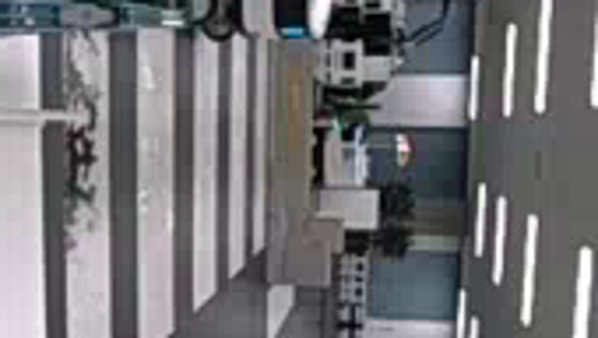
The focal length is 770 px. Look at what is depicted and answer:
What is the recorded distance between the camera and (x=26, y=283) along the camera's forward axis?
61.8cm

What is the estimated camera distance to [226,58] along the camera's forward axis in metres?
4.859

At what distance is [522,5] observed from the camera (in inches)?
387.13

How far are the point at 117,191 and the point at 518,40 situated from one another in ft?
26.213

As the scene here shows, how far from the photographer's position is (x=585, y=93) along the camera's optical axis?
6.717m

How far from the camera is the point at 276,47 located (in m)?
6.929

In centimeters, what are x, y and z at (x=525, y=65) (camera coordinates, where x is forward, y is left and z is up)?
(945.6, -269.1, 122.3)

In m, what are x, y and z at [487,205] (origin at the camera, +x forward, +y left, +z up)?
(11.998, -2.880, -0.591)

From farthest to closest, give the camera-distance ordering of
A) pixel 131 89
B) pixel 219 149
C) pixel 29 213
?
pixel 219 149
pixel 131 89
pixel 29 213

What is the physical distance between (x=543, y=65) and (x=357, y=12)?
7.231 feet

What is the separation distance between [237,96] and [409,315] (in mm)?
8920

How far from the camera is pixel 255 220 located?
19.972ft

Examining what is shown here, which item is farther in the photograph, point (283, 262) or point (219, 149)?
point (283, 262)

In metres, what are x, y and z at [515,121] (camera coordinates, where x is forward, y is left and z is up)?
(9.921, -2.709, 0.581)

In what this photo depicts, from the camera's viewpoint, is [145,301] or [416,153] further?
[416,153]

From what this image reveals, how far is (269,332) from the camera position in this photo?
7.013m

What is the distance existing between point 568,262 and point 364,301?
670.4 cm

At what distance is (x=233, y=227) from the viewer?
524.3cm

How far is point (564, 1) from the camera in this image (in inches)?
304.72

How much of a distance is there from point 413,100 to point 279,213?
6.855m

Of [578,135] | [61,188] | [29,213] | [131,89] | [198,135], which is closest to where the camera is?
[29,213]

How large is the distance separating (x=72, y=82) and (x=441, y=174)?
11.186 meters
